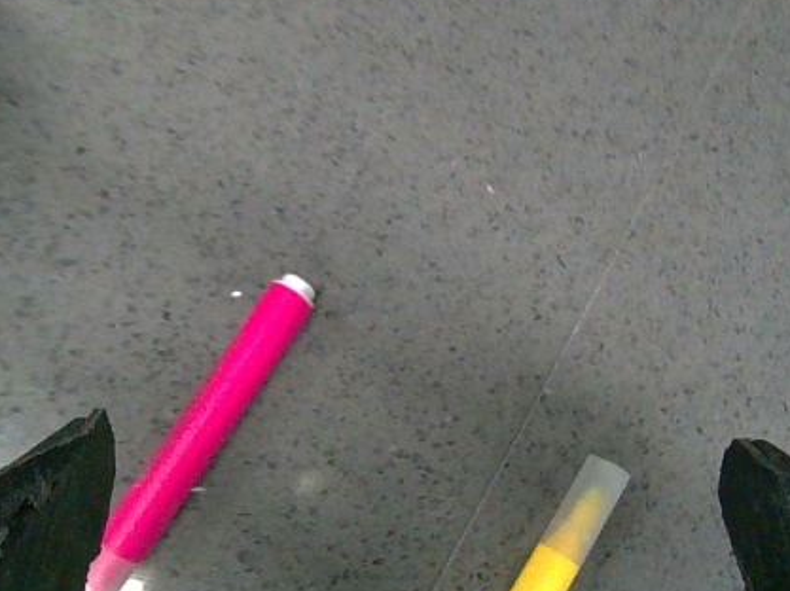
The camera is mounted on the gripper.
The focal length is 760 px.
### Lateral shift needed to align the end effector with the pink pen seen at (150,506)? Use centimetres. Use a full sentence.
Relative to the jaws, the side-to-side position of the pink pen is 6.7 centimetres to the left.

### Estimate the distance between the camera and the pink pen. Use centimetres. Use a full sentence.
Along the camera's viewing axis, the pink pen is 21.3 centimetres out.

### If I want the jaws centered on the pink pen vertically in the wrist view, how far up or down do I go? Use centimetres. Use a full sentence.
The gripper's vertical error to the pink pen, expressed in its own frame, is 9.2 centimetres down.

